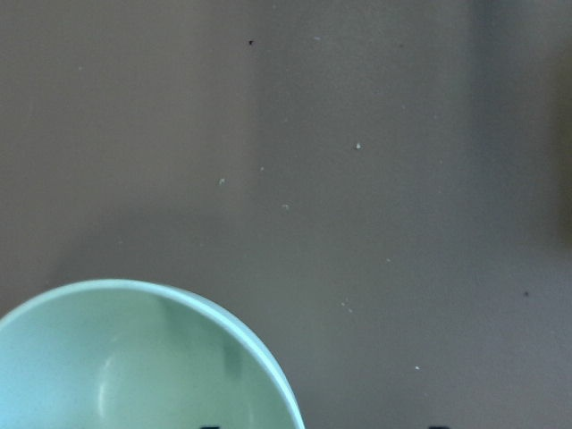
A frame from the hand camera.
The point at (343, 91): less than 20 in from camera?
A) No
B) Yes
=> B)
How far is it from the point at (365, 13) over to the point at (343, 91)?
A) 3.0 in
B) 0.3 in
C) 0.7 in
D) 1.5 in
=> D)
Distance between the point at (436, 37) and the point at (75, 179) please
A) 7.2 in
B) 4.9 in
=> A)
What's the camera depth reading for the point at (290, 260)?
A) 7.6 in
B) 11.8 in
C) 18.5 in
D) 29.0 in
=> A)
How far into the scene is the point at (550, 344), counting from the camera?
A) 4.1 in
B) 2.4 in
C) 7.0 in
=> C)
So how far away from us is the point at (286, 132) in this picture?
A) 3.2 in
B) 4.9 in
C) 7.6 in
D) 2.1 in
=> C)
